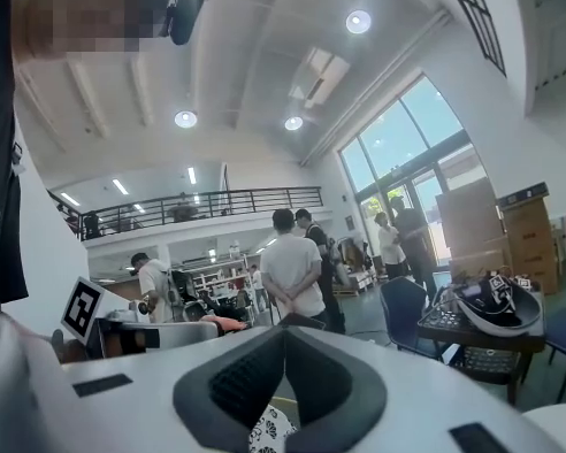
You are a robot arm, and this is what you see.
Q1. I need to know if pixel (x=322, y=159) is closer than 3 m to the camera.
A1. no

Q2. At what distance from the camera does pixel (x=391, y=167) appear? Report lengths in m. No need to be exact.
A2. ~3.9 m

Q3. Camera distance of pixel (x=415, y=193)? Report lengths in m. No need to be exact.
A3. ~3.4 m

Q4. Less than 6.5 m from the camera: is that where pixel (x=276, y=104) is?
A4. yes

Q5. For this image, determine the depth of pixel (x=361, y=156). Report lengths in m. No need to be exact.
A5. ~4.7 m

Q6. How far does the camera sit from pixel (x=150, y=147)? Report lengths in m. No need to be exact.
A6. ~4.4 m

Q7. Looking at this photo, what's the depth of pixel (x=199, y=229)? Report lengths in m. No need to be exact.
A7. ~4.3 m

